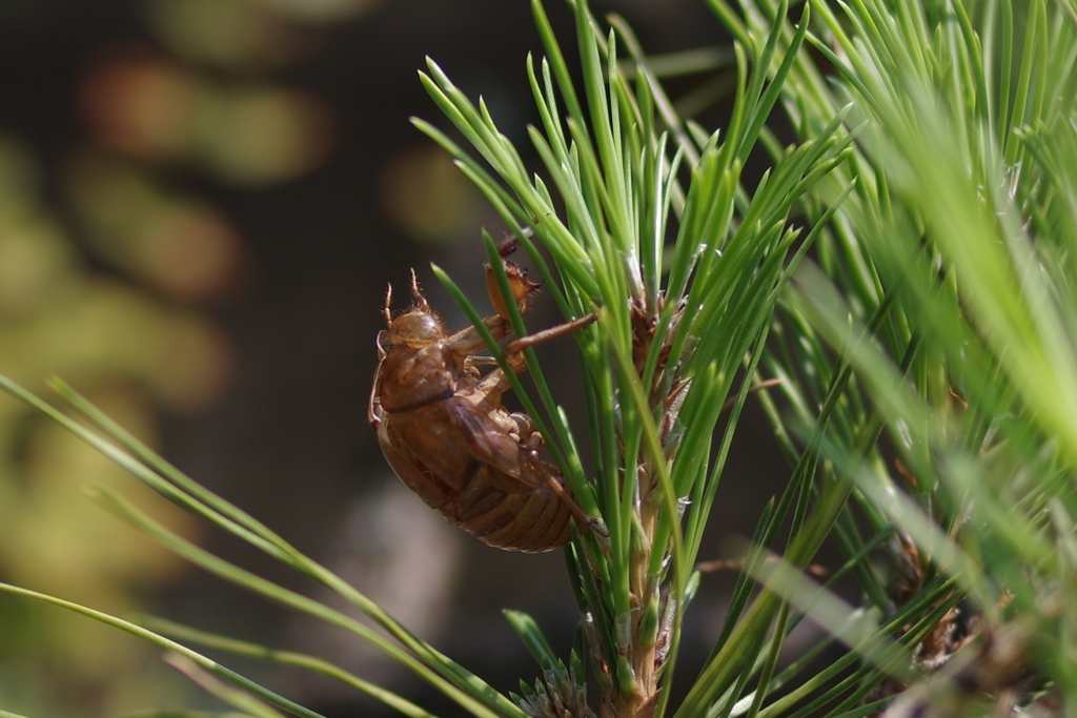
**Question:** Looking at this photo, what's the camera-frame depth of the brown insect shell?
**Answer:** Depth: 10.9 cm.

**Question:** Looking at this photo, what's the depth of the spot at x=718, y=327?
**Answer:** Depth: 8.2 cm.

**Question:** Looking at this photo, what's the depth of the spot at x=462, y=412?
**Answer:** Depth: 11.1 cm.

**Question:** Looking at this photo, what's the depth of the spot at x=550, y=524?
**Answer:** Depth: 9.8 cm.

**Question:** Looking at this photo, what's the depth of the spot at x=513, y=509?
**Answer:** Depth: 10.3 cm.

